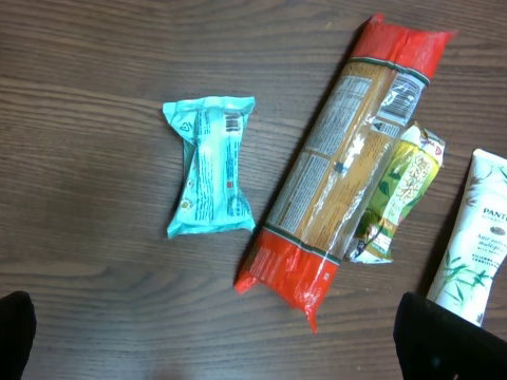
**Question:** how far r the fingers from the white tube located at <505, 190>
I need it in m. Roughly is fine. Number only.
**Answer:** 0.39

**Question:** which closer to fingertip, the green tea packet located at <411, 172> or the teal packet located at <206, 119>
**Answer:** teal packet

**Question:** Which way is the red-ended packet located at <300, 246>, left or right of the gripper jaws?
**Answer:** right

**Question:** Give the along-axis distance from the fingertip plane to the red-ended packet located at <300, 246>. I need it in m. Roughly is fine. Number only.
**Answer:** 0.18

